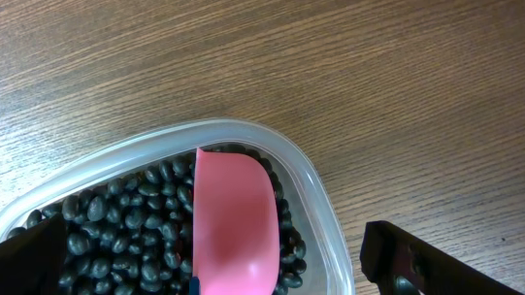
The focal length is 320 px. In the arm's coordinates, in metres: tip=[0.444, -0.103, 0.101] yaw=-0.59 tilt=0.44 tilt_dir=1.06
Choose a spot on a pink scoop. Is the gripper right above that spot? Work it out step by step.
Pink scoop: at (245, 209)
Spot straight below the gripper: (222, 203)
Error right in the image ≈ 0.010 m
Error up in the image ≈ -0.003 m
Image right, in the arm's axes = (cos(yaw), sin(yaw)) = (cos(-0.59), sin(-0.59)) = (0.831, -0.556)
Image up, in the arm's axes = (-sin(yaw), cos(yaw)) = (0.556, 0.831)
Move = error right × image right + error up × image up = 0.010 × (0.831, -0.556) + (-0.003) × (0.556, 0.831) = (0.007, -0.008) m
Goal = tip + move = (0.444, -0.103) + (0.007, -0.008) = (0.451, -0.111) m
Distance to move = √(0.007² + (-0.008)²) = 0.011 m
Lined up (within 0.02 m)? 0.011 < 0.02, so yes
